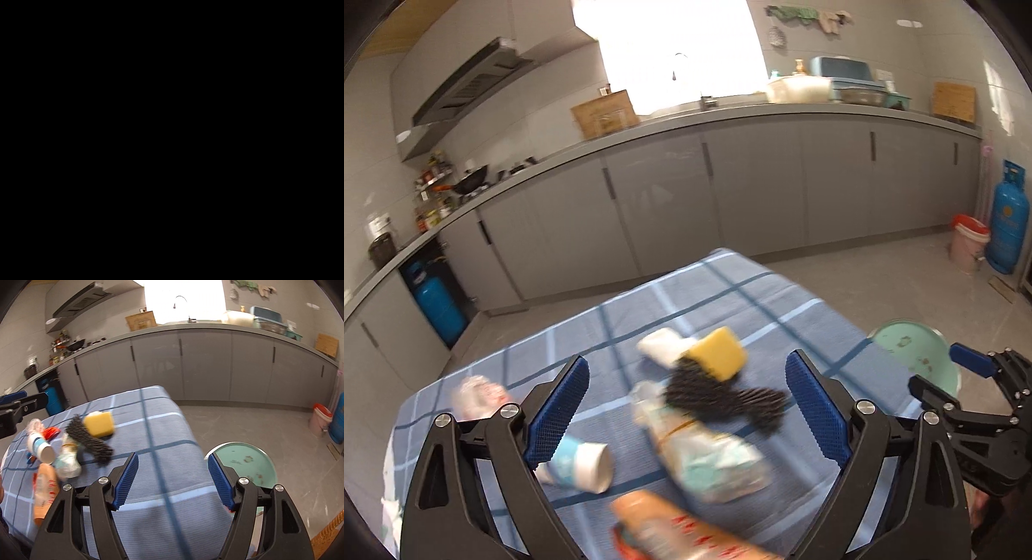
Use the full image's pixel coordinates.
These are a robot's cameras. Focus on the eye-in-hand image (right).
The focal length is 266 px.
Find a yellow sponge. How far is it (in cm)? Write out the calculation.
Location: (720, 352)
Edges: (702, 338), (733, 377)
Size in pixels = √((733 - 702)² + (377 - 338)²) = 50 px
Actual size ≈ 5.5 cm
Distance = focal length · actual size / size in pixels = 266 · 5.5 / 50 = 29.3 cm
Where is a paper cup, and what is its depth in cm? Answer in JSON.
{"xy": [585, 466], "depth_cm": 18.3}
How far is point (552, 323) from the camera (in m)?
1.34
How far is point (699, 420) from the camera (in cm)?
25.7
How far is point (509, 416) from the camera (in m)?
0.06
